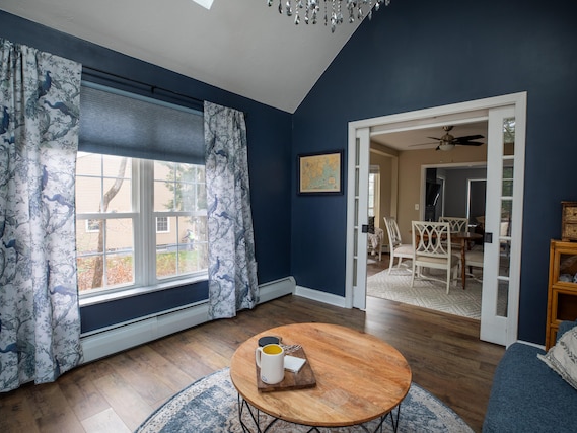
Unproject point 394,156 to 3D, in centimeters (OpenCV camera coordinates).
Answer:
(260, -146, 708)

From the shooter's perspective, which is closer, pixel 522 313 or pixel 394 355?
pixel 394 355

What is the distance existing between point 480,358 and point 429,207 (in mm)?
5929

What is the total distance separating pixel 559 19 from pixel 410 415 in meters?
3.05

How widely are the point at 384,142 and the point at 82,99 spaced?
5.52 m

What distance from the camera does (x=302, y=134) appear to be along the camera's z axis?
12.6ft

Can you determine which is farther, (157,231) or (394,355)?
(157,231)

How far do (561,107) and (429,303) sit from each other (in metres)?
2.36

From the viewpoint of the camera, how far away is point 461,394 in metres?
1.87

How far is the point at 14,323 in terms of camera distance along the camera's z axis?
75.4 inches

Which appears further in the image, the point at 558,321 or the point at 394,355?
the point at 558,321

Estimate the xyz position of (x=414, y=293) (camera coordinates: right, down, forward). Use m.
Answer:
(1.72, 1.05, 3.95)

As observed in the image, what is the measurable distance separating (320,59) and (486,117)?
1852 mm

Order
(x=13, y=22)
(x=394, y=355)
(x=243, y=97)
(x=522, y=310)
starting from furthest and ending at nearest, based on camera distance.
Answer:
(x=243, y=97), (x=522, y=310), (x=13, y=22), (x=394, y=355)

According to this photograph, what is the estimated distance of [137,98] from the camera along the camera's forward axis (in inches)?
98.5

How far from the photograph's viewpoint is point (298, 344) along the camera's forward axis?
1616 millimetres

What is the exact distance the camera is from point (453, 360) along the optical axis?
229 cm

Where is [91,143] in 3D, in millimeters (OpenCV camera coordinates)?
(-1507, -560, 2275)

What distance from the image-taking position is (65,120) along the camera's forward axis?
2104 millimetres

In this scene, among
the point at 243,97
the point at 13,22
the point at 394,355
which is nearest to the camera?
the point at 394,355

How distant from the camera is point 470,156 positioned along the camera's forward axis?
636cm

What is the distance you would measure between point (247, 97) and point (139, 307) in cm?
248

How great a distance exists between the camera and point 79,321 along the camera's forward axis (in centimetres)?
219
